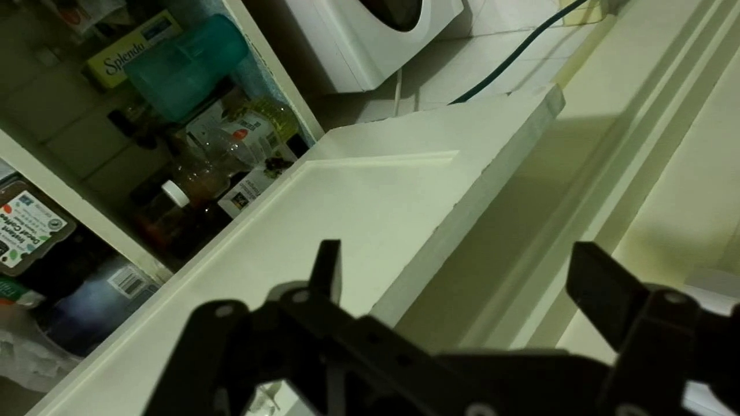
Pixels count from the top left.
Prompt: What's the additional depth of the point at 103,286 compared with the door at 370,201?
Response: 7.6 inches.

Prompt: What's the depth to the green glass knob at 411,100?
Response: Green glass knob not found.

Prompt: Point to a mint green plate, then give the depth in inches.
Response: Not visible.

